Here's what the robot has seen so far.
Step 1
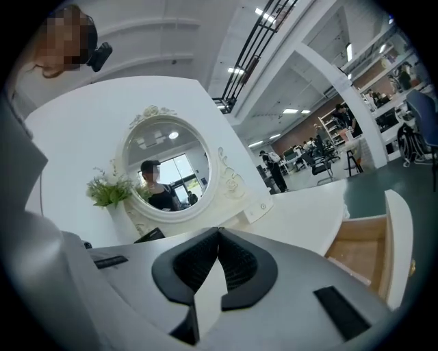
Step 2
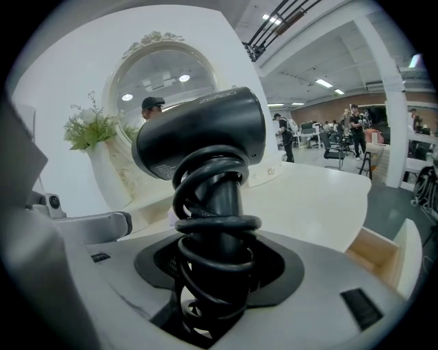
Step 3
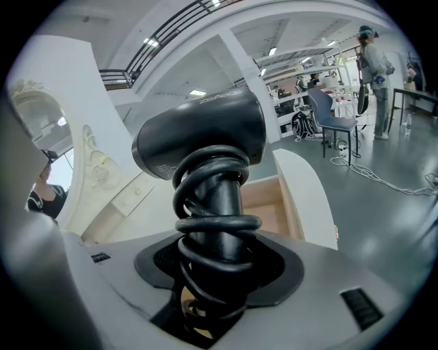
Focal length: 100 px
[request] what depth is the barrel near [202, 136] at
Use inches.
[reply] 3.1 in
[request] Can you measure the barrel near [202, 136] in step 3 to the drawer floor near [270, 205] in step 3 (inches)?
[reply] 9.2 in
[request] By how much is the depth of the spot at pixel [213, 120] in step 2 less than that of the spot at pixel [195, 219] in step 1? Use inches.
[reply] 14.8 in
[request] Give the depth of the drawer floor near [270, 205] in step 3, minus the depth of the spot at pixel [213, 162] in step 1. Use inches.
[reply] -12.2 in
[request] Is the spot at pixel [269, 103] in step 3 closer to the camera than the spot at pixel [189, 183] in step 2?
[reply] no
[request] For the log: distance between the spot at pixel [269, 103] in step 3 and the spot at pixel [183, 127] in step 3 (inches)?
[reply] 81.8 in
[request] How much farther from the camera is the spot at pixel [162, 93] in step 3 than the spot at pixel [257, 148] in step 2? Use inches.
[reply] 87.7 in
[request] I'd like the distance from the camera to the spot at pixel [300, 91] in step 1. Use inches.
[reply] 88.3 in
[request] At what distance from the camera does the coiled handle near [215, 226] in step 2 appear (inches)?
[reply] 2.5 in
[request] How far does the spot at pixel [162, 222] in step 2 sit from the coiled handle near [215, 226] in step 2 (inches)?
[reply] 12.6 in
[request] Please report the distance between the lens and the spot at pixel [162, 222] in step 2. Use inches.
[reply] 11.6 in
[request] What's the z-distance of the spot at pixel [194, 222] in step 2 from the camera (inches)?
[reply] 2.7 in
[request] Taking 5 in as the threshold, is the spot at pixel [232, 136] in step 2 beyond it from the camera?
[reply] no
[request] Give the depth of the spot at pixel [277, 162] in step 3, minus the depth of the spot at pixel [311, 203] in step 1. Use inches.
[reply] -3.3 in
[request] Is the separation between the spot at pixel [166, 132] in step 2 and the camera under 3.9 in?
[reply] yes
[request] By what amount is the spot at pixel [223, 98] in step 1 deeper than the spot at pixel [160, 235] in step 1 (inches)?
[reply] 112.6 in
